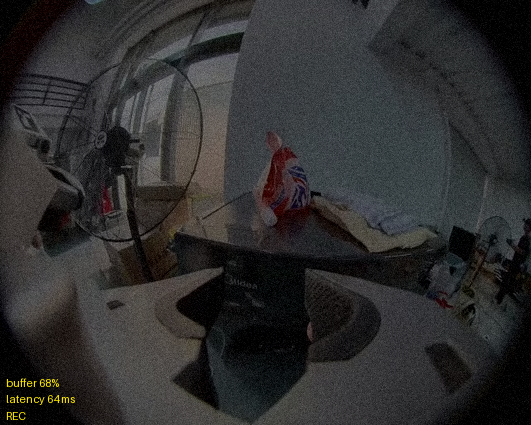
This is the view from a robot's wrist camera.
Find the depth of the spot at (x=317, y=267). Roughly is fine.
13 cm

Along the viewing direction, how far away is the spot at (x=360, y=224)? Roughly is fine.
18 cm

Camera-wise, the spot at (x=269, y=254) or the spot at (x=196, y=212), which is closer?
the spot at (x=269, y=254)

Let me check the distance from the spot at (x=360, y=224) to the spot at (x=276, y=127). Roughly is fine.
84 cm

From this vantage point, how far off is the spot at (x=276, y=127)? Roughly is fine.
77 cm

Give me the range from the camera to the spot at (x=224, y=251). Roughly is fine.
14 cm

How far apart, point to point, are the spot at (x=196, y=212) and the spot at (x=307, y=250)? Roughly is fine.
132 cm

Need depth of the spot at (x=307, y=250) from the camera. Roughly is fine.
14 cm

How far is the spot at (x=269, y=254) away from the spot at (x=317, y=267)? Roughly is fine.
6 cm

